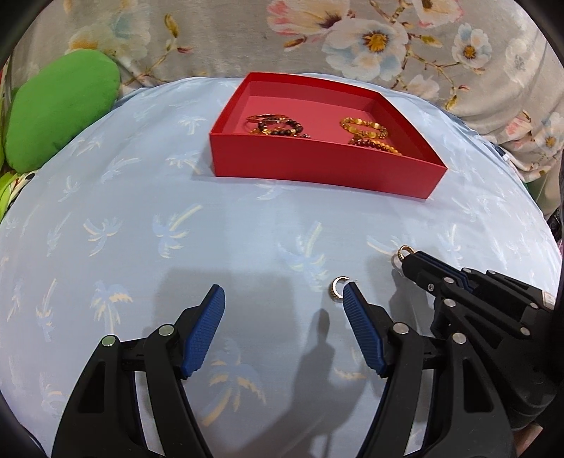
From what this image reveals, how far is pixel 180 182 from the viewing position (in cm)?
18.7

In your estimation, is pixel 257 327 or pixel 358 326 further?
pixel 257 327

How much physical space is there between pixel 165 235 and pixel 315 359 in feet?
0.46

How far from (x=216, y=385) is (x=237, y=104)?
11.67 inches

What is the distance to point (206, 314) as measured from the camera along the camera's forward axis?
3.45 inches

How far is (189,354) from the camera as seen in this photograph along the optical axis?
0.211ft

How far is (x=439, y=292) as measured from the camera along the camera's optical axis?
0.328 ft

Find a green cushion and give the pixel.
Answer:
(59, 119)

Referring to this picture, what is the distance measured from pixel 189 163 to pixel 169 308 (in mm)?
149

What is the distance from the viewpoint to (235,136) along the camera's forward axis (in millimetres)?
162

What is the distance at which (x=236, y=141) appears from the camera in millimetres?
167

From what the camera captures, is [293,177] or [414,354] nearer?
[414,354]

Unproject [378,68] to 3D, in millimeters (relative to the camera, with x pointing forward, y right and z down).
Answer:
(413, 252, -423)

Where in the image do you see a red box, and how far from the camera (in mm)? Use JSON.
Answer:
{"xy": [317, 168], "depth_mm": 189}

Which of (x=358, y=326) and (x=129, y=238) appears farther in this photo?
(x=129, y=238)

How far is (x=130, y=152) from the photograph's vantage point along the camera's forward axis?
0.696 feet

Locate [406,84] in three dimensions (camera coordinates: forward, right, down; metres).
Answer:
(0.444, 0.356, -0.415)

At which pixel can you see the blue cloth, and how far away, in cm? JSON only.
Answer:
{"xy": [176, 229], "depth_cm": 15.7}

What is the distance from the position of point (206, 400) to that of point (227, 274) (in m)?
0.09

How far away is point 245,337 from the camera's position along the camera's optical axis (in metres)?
0.12
